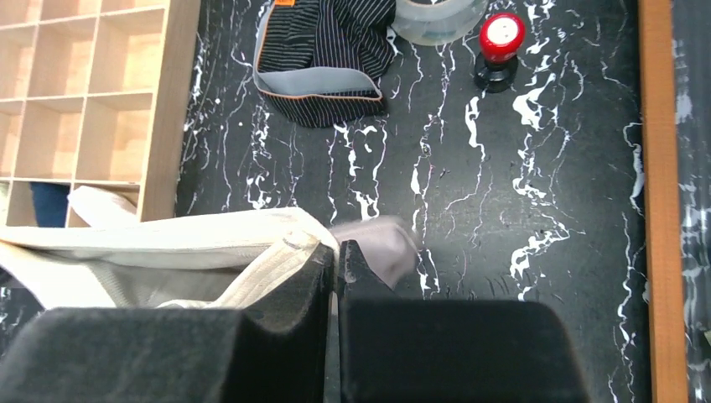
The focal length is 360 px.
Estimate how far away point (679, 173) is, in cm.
31.0
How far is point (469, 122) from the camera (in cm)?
36.8
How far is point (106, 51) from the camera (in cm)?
47.6
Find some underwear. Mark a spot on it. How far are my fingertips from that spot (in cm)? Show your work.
Where the fingertips would meet: pixel (336, 248), depth ≈ 14.9 cm
Underwear: pixel (324, 54), depth ≈ 40.3 cm
Forward = object depth - fingertip depth = 40.3 - 14.9 = 25.4 cm
Right of the fingertips ≈ -2.7 cm
Down from the fingertips ≈ -18.5 cm
Total distance = √(forward² + right² + down²) = √(25.4² + (-2.7)² + (-18.5)²) = 31.5 cm
